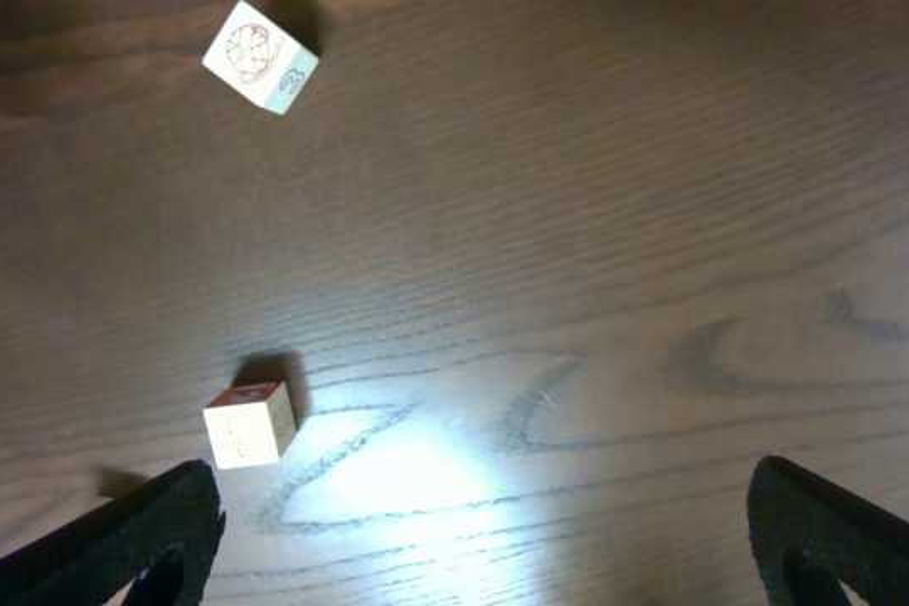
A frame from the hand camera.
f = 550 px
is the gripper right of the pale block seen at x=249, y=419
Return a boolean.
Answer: true
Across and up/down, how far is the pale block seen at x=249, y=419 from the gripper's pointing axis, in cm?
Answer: left 10.3 and down 8.1
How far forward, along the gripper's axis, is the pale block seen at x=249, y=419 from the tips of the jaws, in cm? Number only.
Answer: 13.0
